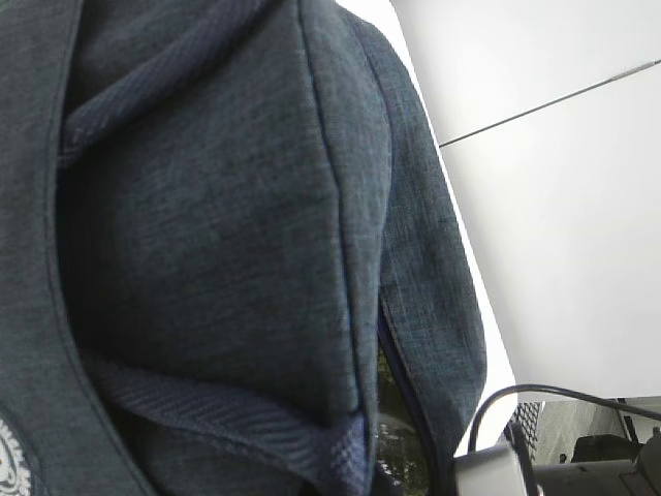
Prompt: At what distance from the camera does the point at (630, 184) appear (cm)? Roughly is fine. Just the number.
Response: 63

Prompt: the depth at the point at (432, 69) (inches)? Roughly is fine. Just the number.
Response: 29

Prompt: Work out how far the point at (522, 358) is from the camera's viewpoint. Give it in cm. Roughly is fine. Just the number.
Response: 74

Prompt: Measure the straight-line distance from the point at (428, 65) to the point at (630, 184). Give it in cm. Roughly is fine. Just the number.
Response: 31

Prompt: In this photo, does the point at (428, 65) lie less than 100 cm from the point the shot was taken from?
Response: yep

